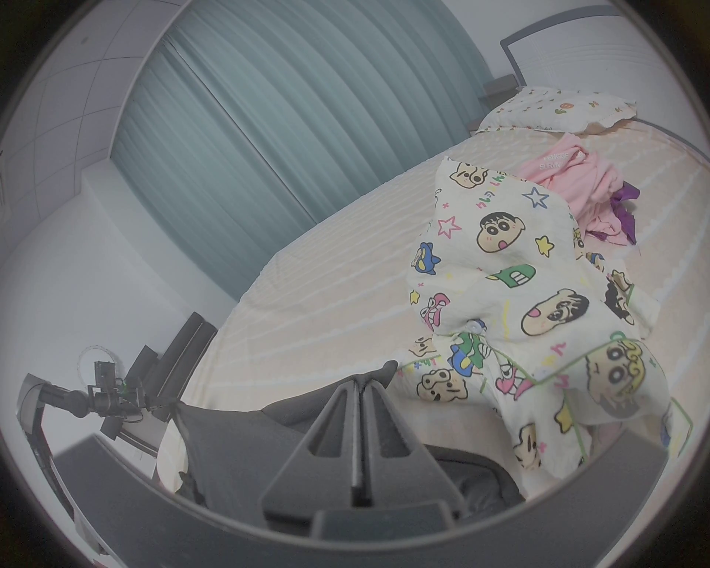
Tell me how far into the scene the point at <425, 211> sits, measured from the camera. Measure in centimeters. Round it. 46
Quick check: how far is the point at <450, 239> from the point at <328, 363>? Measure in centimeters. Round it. 24
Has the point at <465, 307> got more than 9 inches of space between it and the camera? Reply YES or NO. NO
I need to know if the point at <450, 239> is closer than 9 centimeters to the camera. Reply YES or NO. NO
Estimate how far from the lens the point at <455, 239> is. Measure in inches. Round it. 7
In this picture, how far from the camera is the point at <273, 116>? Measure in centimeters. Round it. 101
